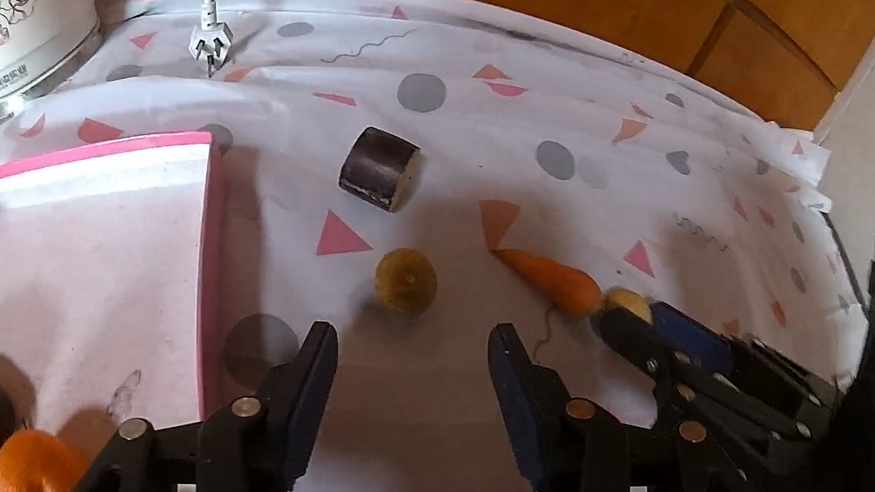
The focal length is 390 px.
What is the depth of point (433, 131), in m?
0.23
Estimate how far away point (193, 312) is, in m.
0.14
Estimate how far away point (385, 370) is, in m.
0.15
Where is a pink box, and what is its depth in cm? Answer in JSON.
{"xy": [94, 242], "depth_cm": 14.4}
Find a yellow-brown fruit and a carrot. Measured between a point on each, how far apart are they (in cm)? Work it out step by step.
Yellow-brown fruit: pixel (407, 281), depth ≈ 15.1 cm
Carrot: pixel (556, 281), depth ≈ 17.9 cm
Difference across the image ≈ 7.2 cm
Depth difference = 17.9 - 15.1 = 2.8 cm
Straight-line distance = √(difference across the image² + depth difference²) = √(7.2² + 2.8²) = 7.7 cm
